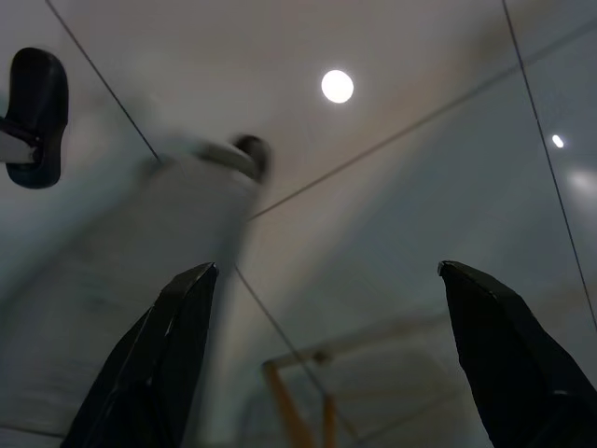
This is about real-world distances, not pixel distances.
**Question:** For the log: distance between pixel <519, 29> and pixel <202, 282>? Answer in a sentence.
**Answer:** The distance of pixel <519, 29> from pixel <202, 282> is about 77.9 centimeters.

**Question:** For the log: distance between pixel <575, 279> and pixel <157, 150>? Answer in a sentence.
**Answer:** The distance of pixel <575, 279> from pixel <157, 150> is about 93.0 centimeters.

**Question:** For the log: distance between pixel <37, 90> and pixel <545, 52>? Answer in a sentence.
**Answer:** The distance of pixel <37, 90> from pixel <545, 52> is about 84.7 centimeters.

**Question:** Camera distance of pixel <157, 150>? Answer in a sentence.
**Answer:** Along the camera's viewing axis, pixel <157, 150> is 64.3 centimeters out.

